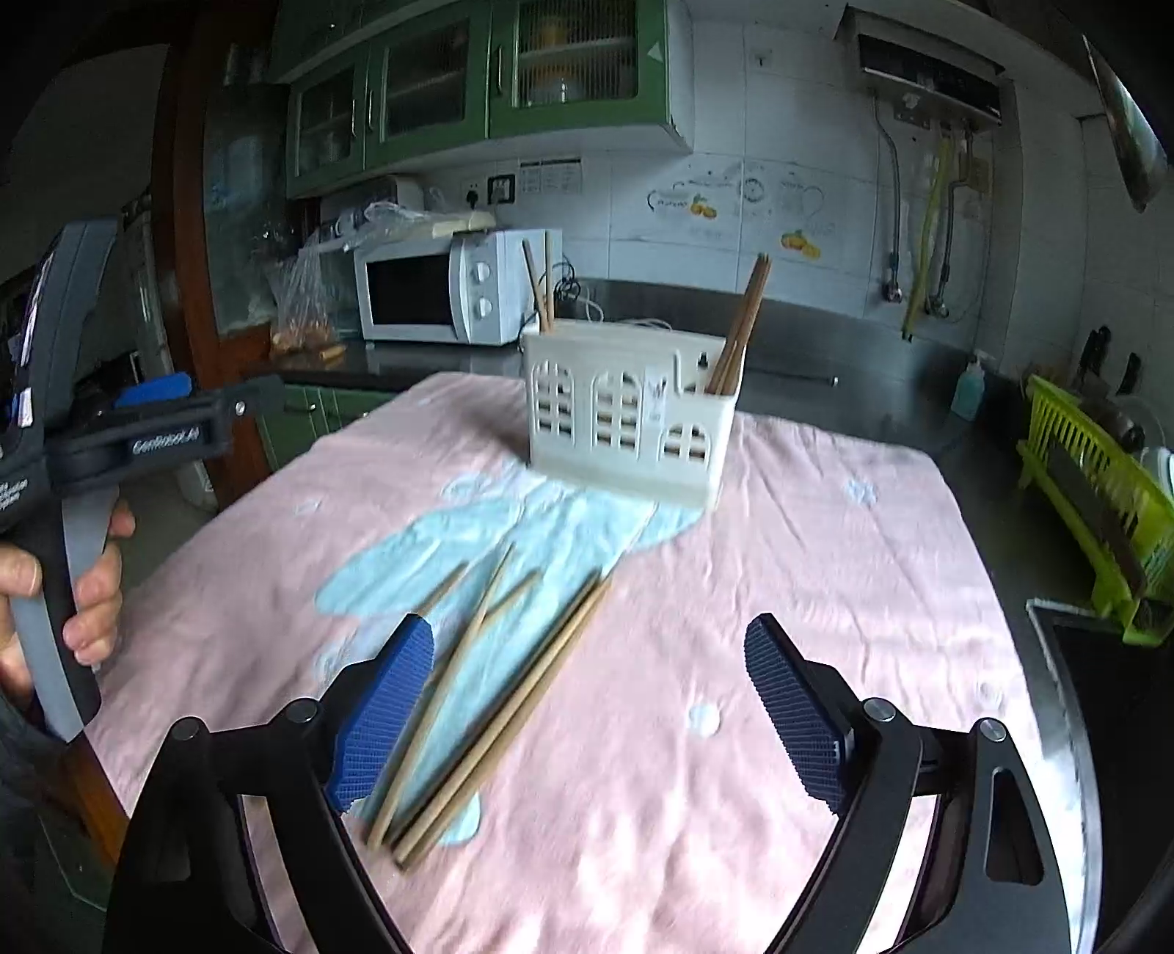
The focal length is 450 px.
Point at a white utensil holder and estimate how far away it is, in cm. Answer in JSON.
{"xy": [621, 412], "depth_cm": 37.9}
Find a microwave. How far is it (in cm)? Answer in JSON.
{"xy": [462, 286], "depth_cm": 81.9}
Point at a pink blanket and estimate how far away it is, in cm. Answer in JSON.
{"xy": [629, 829], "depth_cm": 17.8}
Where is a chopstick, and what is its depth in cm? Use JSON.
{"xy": [470, 634], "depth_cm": 27.2}
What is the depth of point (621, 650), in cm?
27.5
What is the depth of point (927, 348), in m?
0.831
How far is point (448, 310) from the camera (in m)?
0.882
